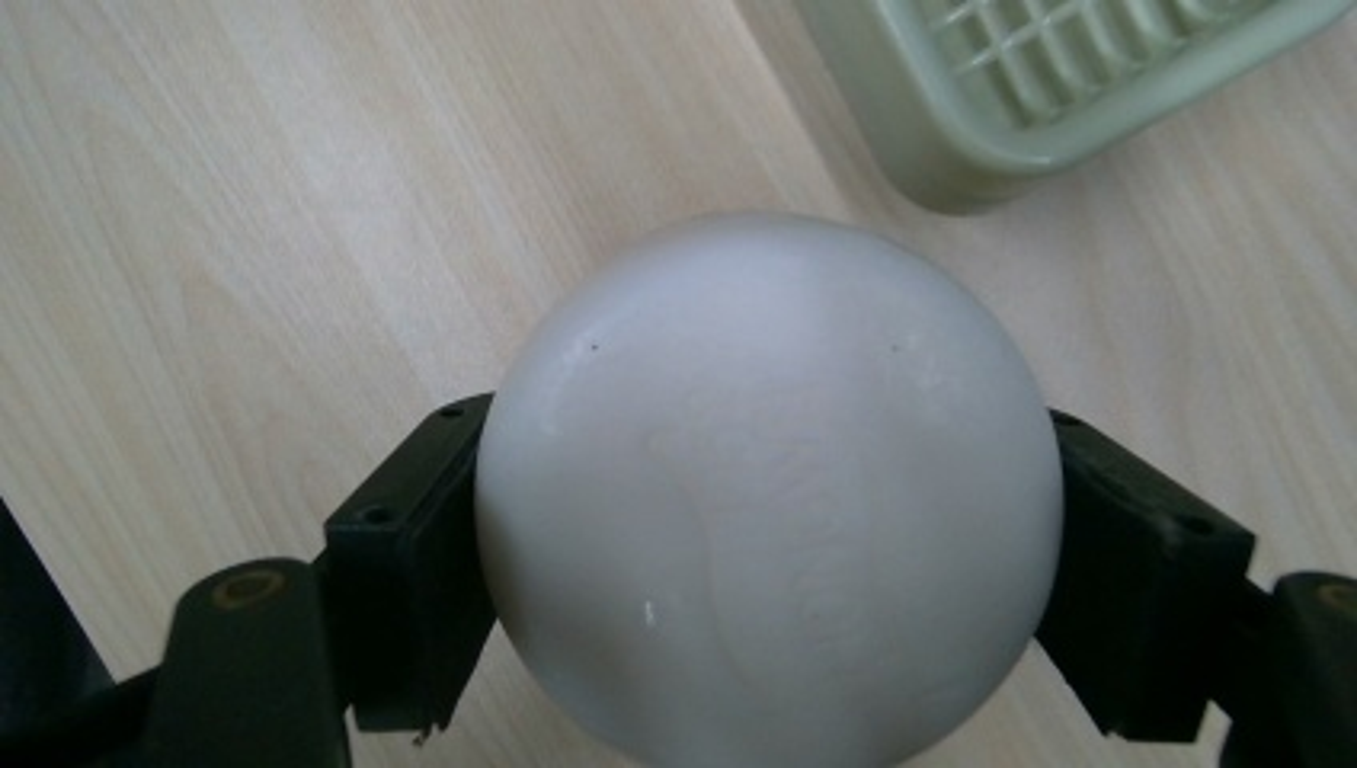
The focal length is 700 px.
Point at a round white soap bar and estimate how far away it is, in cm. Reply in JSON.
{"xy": [769, 472], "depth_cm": 6.6}
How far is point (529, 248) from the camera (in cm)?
15.9
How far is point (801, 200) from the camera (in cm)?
15.5
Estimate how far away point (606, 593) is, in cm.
7.0
